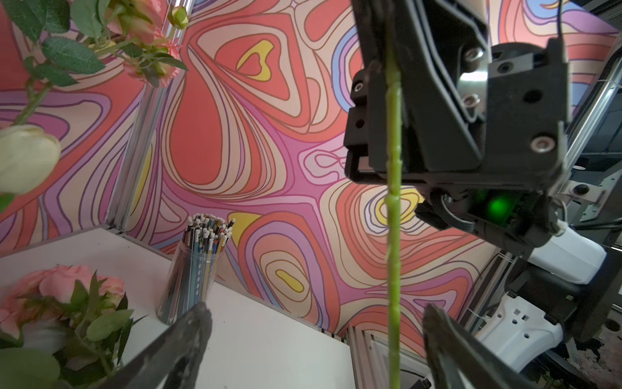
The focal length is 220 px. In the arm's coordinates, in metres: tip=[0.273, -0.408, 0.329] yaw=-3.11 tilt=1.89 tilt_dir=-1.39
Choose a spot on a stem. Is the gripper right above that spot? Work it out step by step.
Stem: pixel (394, 77)
Going straight down, the gripper lands at: (312, 314)
Error right in the image ~ -0.009 m, ignoring height (the point only appears right of the landing spot because of the viewpoint)
Error up in the image ~ -0.006 m, ignoring height (the point only appears above the landing spot because of the viewpoint)
Image right, in the arm's axes = (cos(yaw), sin(yaw)) = (cos(-3.11), sin(-3.11)) = (-1.000, -0.032)
Image up, in the arm's axes = (-sin(yaw), cos(yaw)) = (0.032, -1.000)
Move = error right * image right + error up * image up = -0.009 * (-1.000, -0.032) + (-0.006) * (0.032, -1.000) = (0.009, 0.006) m
Target = tip + move = (0.273, -0.408) + (0.009, 0.006) = (0.282, -0.402) m
Length of the move = sqrt(0.009**2 + 0.006**2) = 0.011 m
Lined up (within 0.02 m)? 0.011 < 0.02, so yes
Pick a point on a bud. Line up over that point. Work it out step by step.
Bud: pixel (178, 15)
Going straight down, the gripper lands at: (312, 314)
Error right in the image ~ -0.299 m
Error up in the image ~ 0.270 m
Image right, in the arm's axes = (cos(yaw), sin(yaw)) = (cos(-3.11), sin(-3.11)) = (-1.000, -0.032)
Image up, in the arm's axes = (-sin(yaw), cos(yaw)) = (0.032, -1.000)
Move = error right * image right + error up * image up = -0.299 * (-1.000, -0.032) + 0.270 * (0.032, -1.000) = (0.308, -0.260) m
Target = tip + move = (0.273, -0.408) + (0.308, -0.260) = (0.581, -0.668) m
Length of the move = sqrt(0.308**2 + (-0.260)**2) = 0.403 m
Lined up to begin with (within 0.02 m)? 0.403 >= 0.02, so no
